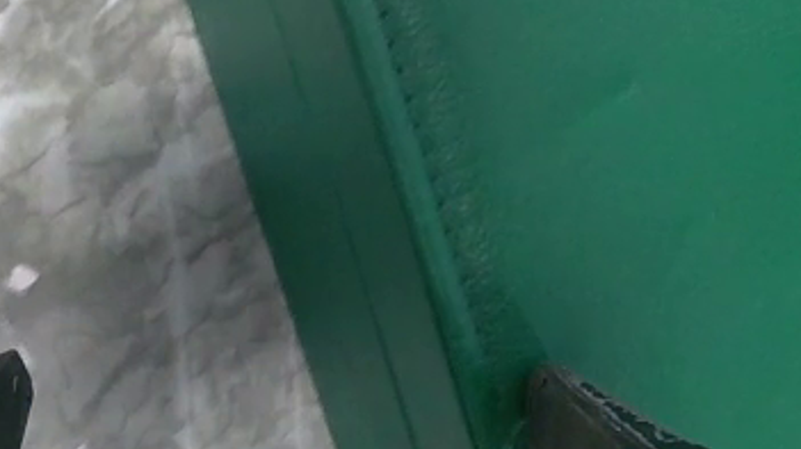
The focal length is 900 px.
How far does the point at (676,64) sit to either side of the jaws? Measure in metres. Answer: 0.07 to the right
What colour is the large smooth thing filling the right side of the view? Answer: Green
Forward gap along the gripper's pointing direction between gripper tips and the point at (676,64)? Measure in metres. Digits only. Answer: 0.04
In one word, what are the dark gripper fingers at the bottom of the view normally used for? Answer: Grasping
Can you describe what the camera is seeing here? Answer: The view is a close-up of a large, smooth item with a long raised edge running diagonally through the picture. To its left is a mottled surface with a marbled or wrinkled look. Dark tips that look like gripper fingers poke in near the bottom.
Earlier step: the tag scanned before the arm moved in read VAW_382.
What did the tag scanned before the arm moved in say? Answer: The scanned tag read VAW_382.
